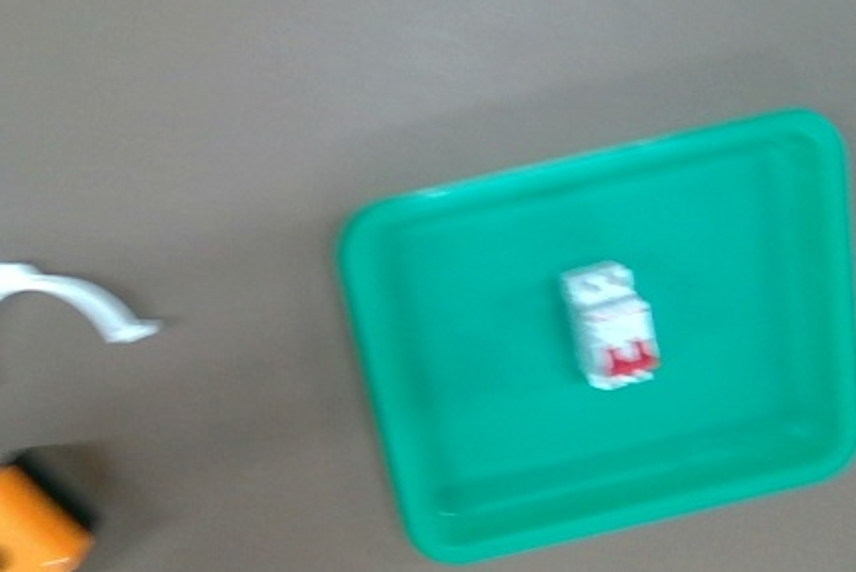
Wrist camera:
If both were equally far from the lens, would the green tray at <378, 275> block more of the view behind it than the breaker at <610, 326>?
yes

Which word should not go in the gap of 'in real life, the breaker at <610, 326> is ___ than the green tray at <378, 275>', bigger or smaller?
bigger

